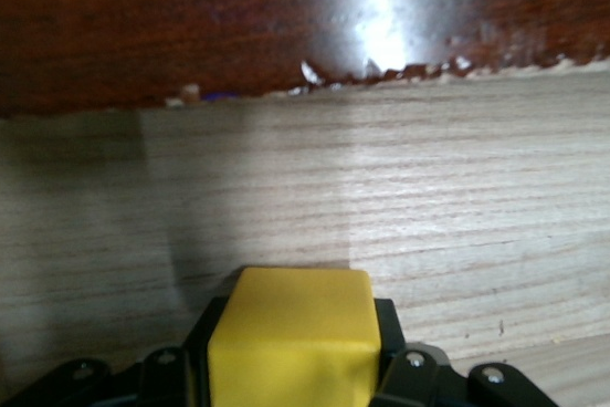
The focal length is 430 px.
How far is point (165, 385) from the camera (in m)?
0.103
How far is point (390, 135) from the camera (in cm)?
16.8
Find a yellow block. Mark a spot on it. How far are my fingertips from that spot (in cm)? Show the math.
Where the fingertips would meet: pixel (304, 322), depth ≈ 16.4 cm
Yellow block: pixel (294, 346), depth ≈ 11.9 cm
Ahead = object depth − fingertip depth = 11.9 − 16.4 = -4.5 cm
Right of the fingertips ≈ 0.0 cm
Down from the fingertips ≈ -0.9 cm
Total distance = √(ahead² + right² + down²) = √((-4.5)² + 0.0² + (-0.9)²) = 4.6 cm
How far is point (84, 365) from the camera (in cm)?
11.1
